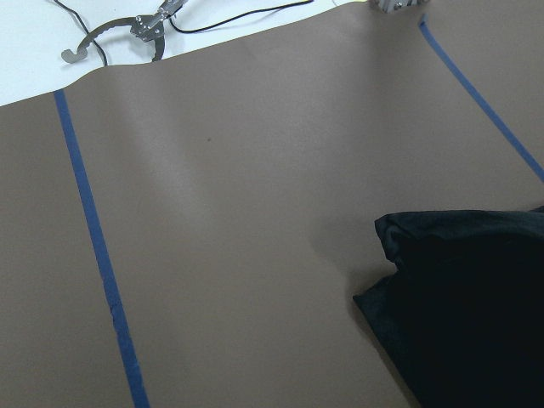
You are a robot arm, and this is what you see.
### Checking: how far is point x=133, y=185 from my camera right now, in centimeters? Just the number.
35.7

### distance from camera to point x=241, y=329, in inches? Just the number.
12.1

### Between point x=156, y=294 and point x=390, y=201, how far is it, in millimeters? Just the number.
218

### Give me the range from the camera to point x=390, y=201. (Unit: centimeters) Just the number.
36.0

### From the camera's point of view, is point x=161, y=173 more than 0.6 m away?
No

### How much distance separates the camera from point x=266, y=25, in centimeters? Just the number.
60.7

